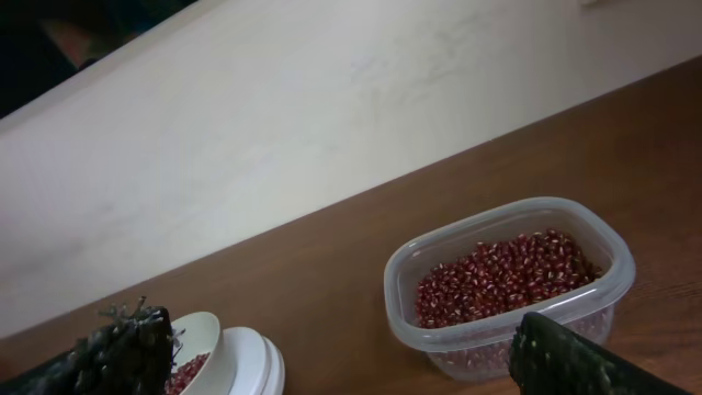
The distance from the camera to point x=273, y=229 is 26.8 in.
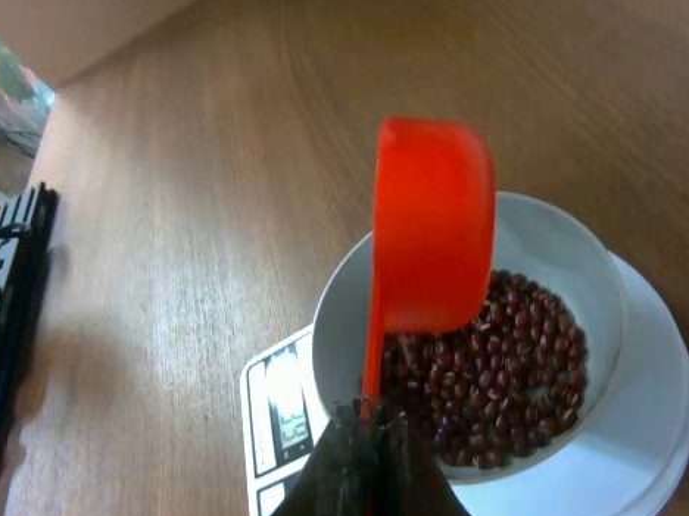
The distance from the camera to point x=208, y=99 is 22.8 in.
